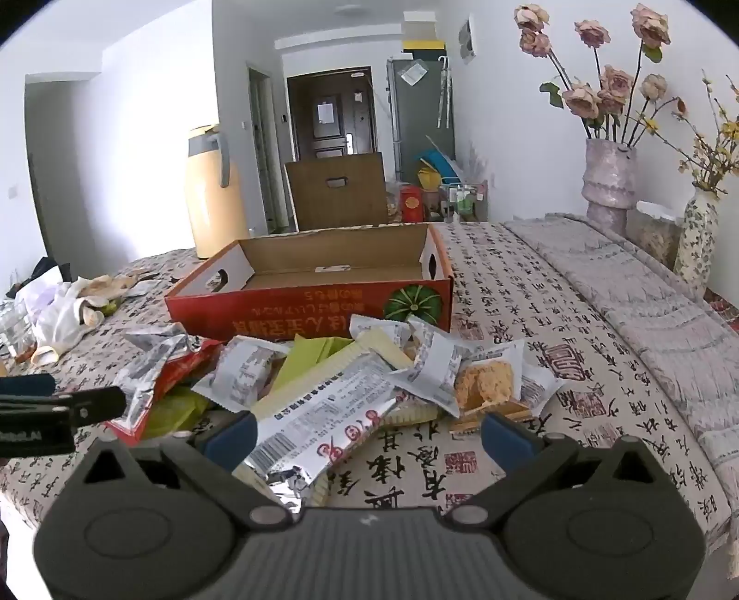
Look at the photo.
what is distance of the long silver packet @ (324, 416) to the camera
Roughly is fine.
227 millimetres
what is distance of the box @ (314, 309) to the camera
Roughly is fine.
346 millimetres
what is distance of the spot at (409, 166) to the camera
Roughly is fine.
2999 millimetres
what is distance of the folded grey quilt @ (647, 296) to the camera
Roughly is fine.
393 millimetres
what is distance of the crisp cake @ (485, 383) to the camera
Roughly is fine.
249 millimetres
